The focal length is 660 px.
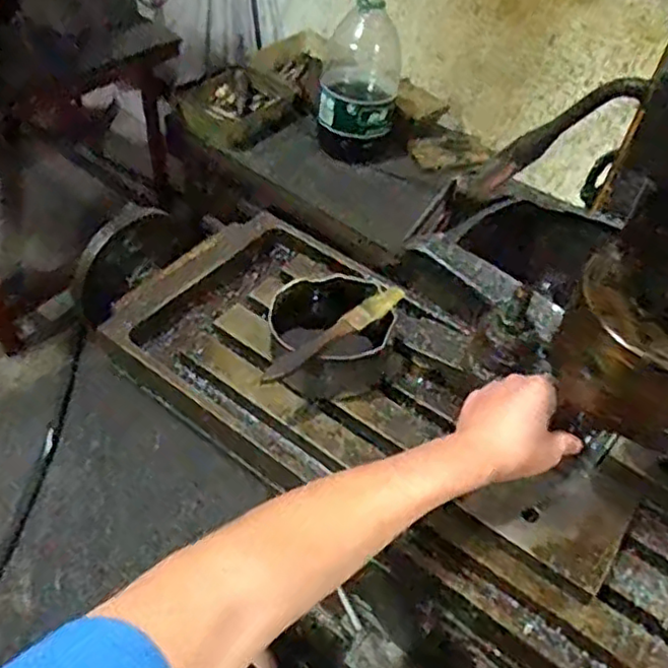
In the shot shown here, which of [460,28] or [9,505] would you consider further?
[460,28]

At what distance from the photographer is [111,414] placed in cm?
155.3

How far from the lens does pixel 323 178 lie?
65.09 inches

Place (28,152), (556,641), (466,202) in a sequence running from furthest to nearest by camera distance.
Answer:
1. (28,152)
2. (466,202)
3. (556,641)

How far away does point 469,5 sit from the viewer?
5.417 ft

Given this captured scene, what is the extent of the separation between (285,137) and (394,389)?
117.1cm

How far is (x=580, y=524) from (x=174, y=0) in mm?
2043

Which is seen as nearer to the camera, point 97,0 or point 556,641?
point 556,641

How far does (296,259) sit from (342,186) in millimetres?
950

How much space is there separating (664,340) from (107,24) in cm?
146.0

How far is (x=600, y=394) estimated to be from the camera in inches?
17.69

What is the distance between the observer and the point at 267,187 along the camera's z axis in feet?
5.53

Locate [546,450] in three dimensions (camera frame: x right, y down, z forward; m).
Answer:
(0.154, 0.084, 0.481)

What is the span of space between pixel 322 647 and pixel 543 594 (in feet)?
0.90

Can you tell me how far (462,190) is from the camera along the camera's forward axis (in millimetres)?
876

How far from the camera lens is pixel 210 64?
222.3 centimetres

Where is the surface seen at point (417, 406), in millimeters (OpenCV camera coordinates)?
(75, 65, 599)

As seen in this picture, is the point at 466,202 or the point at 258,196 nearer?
the point at 466,202

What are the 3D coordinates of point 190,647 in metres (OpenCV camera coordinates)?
(-0.066, 0.143, 0.303)

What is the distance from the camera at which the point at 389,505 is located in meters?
0.40

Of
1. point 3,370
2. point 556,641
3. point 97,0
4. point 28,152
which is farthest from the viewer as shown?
point 28,152

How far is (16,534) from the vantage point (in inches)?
56.84

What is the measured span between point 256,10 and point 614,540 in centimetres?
194.7
